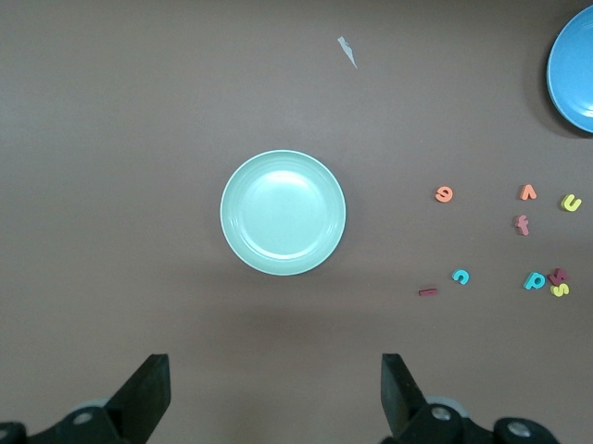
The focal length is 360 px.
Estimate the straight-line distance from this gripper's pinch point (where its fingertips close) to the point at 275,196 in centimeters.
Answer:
42.9

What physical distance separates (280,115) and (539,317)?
0.548m

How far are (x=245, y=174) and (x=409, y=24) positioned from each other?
34.7 cm

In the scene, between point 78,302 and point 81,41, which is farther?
point 78,302

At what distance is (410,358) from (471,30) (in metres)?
0.540

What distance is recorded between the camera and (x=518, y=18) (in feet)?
1.812

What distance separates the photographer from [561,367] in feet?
1.993

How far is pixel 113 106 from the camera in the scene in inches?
22.67

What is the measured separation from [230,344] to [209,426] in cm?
15.8

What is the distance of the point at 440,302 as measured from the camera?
600mm

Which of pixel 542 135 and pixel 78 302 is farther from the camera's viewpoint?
pixel 78 302

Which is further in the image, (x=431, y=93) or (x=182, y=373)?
(x=182, y=373)

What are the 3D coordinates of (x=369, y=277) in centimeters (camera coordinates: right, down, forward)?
(11.6, 8.5, 59.7)

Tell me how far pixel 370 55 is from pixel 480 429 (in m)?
0.565

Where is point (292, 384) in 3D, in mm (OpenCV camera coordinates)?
(-12, 274, 618)

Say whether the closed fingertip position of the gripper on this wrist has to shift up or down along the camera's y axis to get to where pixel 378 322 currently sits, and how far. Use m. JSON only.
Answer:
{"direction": "down", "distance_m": 0.101}

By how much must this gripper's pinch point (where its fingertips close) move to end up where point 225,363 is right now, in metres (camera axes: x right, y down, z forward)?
(-0.117, 0.174, 0.452)

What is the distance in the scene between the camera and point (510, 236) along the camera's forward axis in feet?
1.925

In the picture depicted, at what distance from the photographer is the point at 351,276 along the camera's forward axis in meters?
0.598

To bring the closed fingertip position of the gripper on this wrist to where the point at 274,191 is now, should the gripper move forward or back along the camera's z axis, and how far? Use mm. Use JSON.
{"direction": "forward", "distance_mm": 413}

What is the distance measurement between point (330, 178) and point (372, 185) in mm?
75

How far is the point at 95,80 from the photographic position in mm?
572

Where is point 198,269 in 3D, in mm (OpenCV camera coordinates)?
(-168, 73, 601)

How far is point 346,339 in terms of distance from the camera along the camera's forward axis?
0.609 m

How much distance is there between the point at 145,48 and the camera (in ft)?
1.856
